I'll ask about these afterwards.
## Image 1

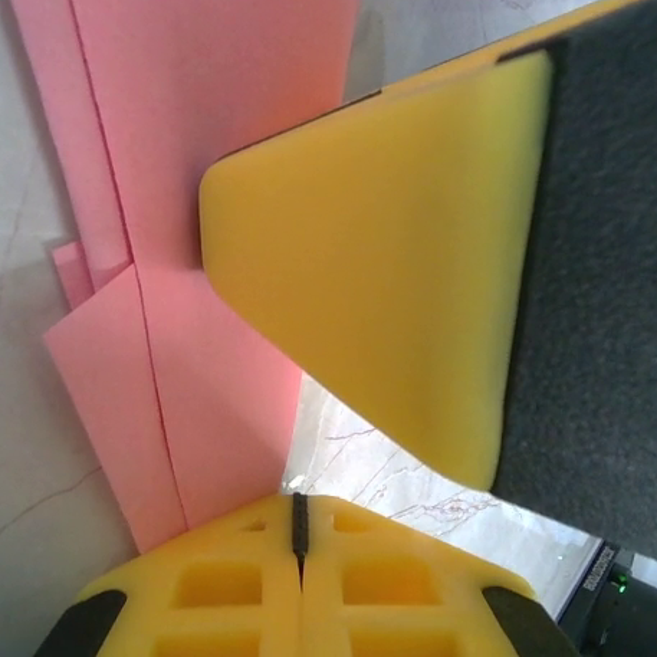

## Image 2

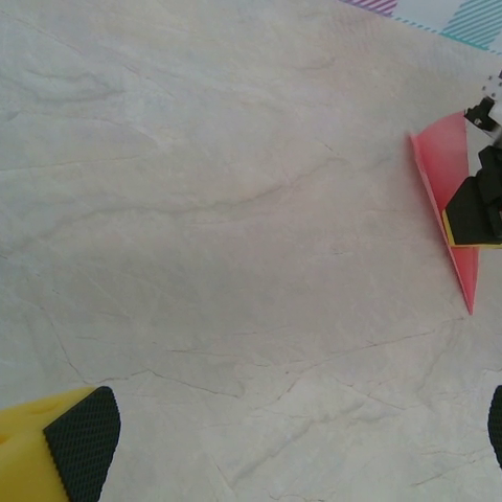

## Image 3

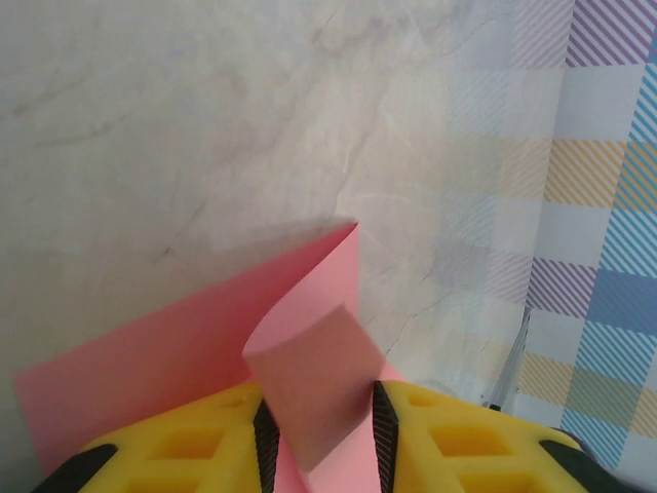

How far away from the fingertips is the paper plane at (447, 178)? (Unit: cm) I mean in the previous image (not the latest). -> I'd put it at 36.1 cm.
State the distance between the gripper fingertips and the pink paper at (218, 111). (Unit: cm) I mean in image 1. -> roughly 6.5 cm
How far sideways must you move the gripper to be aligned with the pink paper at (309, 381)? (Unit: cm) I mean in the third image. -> Looks like 0.4 cm left.
